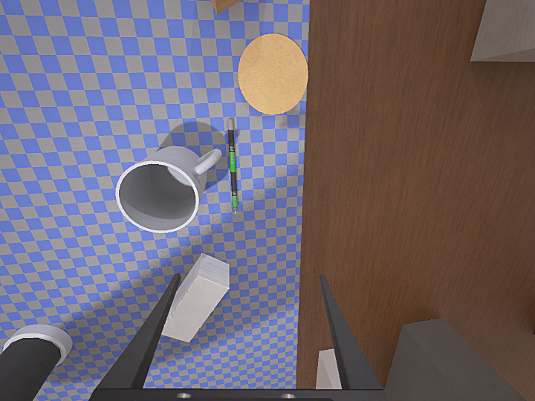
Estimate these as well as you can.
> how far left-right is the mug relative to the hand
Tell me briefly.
Maybe 141 millimetres left.
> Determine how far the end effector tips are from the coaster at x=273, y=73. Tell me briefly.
My estimate: 267 millimetres.
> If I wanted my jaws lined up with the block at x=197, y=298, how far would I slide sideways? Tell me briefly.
About 97 millimetres left.
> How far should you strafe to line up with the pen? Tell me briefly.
Around 40 millimetres left.
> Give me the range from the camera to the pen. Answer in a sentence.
It's roughly 326 millimetres from the lens.
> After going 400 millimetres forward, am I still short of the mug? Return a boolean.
false
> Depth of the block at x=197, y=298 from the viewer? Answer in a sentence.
The block at x=197, y=298 sits about 342 millimetres away.
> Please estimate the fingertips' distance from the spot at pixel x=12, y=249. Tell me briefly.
418 millimetres away.
